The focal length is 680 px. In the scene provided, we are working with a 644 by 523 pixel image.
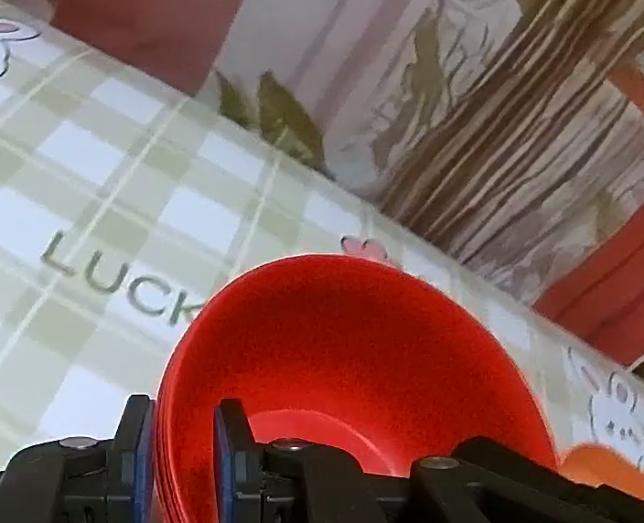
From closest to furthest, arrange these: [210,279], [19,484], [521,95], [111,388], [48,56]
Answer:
[19,484] < [111,388] < [210,279] < [48,56] < [521,95]

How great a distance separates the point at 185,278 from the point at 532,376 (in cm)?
21.1

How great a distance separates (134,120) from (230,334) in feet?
0.643

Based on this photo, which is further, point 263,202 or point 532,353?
point 532,353

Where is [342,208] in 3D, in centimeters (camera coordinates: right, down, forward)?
(1.2, -2.9, 38.5)

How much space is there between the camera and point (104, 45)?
0.408 meters

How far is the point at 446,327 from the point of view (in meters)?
0.195

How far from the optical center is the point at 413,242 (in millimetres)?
411

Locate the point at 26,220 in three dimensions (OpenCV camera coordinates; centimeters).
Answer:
(-11.6, -1.6, 25.3)

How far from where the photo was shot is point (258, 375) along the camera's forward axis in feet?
0.623

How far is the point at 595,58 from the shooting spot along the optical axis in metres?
0.352

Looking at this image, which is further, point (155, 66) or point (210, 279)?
point (155, 66)

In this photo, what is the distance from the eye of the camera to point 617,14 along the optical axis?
331mm

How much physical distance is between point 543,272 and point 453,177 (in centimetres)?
9.5

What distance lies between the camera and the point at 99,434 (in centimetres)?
21.1

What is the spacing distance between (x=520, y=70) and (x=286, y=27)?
13.7cm

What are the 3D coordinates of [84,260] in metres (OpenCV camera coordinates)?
(-0.093, 0.000, 0.258)

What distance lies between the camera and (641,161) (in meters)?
0.384

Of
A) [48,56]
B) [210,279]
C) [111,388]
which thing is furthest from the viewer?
[48,56]

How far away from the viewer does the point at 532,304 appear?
475mm

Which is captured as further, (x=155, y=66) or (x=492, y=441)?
(x=155, y=66)

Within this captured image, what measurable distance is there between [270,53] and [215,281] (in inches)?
6.69

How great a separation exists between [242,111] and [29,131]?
0.165 m
